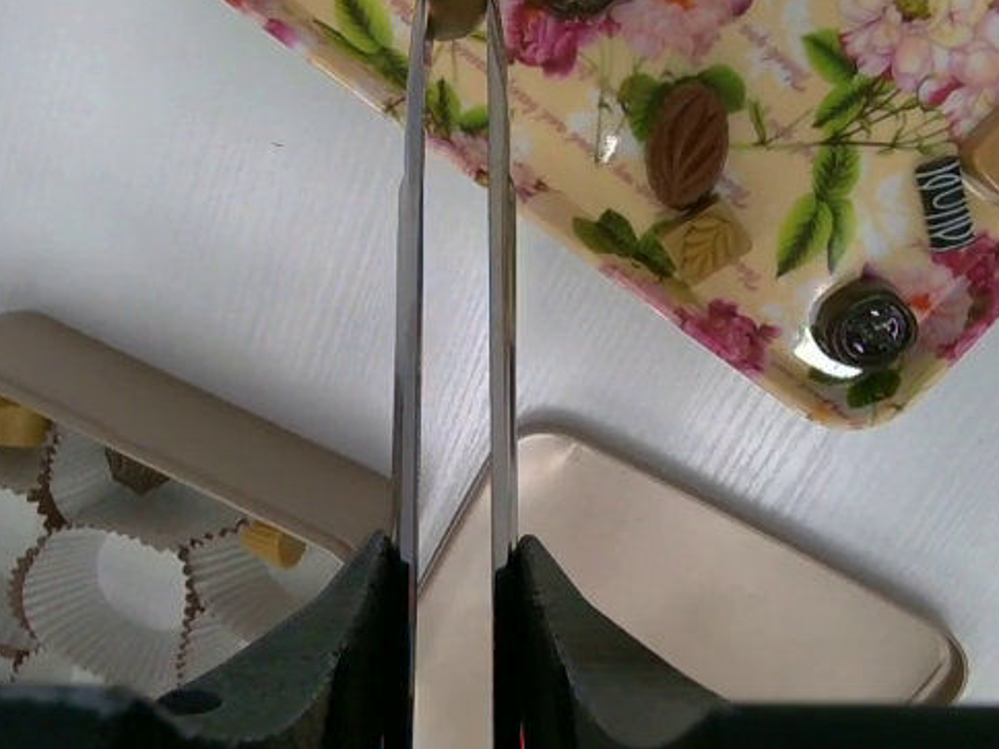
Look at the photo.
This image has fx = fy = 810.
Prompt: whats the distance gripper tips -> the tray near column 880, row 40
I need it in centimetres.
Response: 19.4

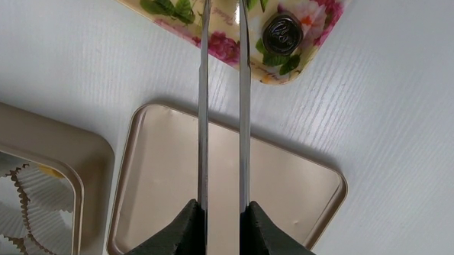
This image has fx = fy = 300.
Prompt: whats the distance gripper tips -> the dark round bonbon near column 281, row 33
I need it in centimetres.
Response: 11.8

